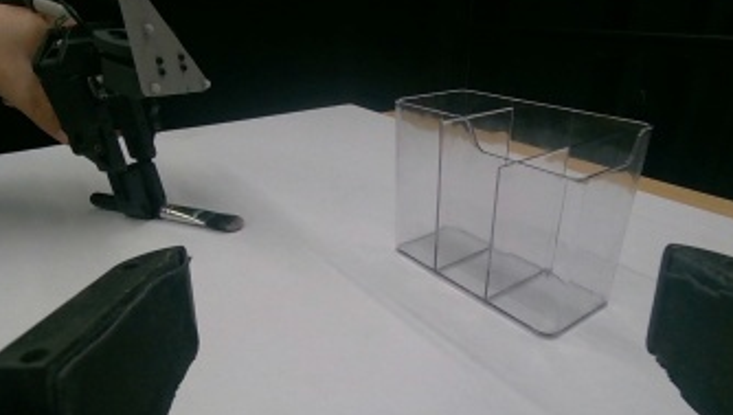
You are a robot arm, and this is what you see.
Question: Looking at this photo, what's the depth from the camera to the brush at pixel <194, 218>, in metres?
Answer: 0.372 metres

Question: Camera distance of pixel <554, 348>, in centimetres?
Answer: 23.1 centimetres

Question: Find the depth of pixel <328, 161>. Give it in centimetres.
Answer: 51.8 centimetres

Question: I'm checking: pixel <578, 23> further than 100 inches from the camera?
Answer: No

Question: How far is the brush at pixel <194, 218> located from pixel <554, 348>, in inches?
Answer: 10.8 inches

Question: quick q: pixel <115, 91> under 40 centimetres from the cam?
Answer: Yes

